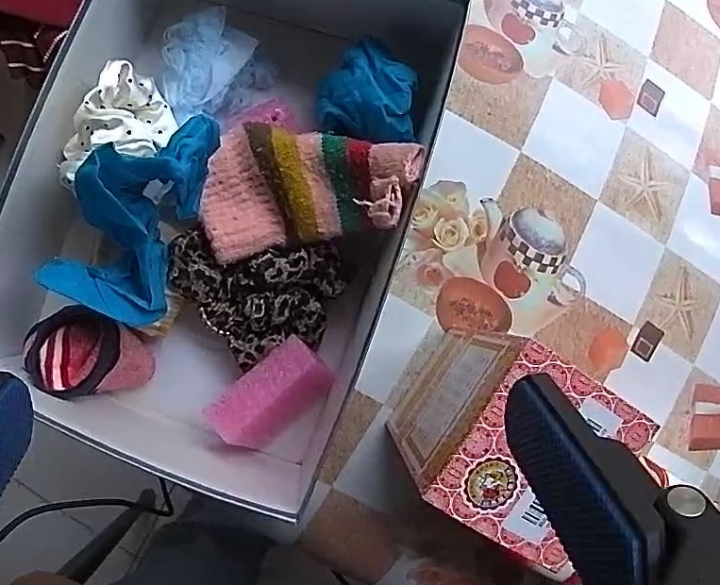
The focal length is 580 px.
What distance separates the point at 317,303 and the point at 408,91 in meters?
0.130

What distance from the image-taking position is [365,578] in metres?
0.368

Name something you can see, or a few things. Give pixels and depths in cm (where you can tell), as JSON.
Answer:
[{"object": "pink sponge", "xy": [267, 396], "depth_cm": 31.5}, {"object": "red patterned carton", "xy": [508, 462]}, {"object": "open grey box", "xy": [12, 217], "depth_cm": 27.5}, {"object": "bright blue cloth", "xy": [121, 217], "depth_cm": 26.0}, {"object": "leopard-print fabric", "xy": [262, 292], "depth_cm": 32.9}]

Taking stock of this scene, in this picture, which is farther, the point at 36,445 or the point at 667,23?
the point at 36,445

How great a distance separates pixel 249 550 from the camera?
611 mm

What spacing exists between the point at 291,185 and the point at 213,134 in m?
0.051

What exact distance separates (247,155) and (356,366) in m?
0.138

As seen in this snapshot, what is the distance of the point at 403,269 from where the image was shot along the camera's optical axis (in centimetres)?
37.2

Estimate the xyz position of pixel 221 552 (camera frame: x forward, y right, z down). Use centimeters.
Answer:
(54.7, -13.1, 27.2)

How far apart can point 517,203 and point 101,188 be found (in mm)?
260

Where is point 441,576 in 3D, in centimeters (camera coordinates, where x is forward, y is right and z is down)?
(36.5, 6.1, 19.5)

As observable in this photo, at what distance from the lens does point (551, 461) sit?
103mm

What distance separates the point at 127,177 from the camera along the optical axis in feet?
0.821

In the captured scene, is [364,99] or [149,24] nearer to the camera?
[364,99]

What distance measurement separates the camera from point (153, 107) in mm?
307

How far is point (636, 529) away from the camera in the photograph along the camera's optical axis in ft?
0.256

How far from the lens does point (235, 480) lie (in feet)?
0.957

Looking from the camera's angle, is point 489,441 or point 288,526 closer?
point 489,441
